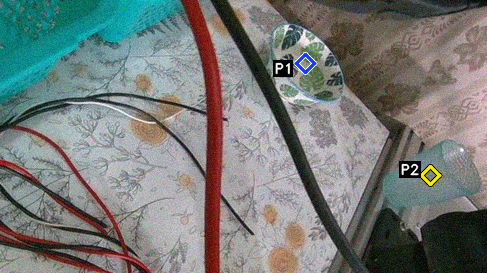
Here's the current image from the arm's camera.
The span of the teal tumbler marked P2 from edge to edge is 3 inches.
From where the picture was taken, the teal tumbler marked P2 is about 18 inches away.
